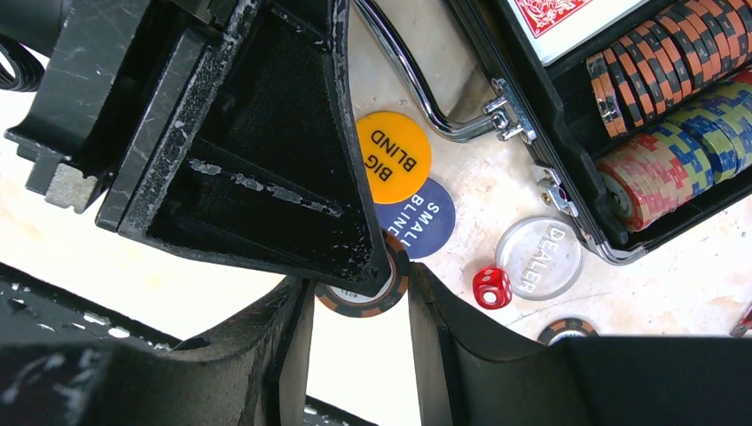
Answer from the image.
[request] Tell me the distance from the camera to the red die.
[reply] 21.1 cm
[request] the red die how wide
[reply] 2.0 cm
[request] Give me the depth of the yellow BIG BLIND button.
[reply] 20.4 cm
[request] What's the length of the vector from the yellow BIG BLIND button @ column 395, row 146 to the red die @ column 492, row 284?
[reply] 9.2 cm
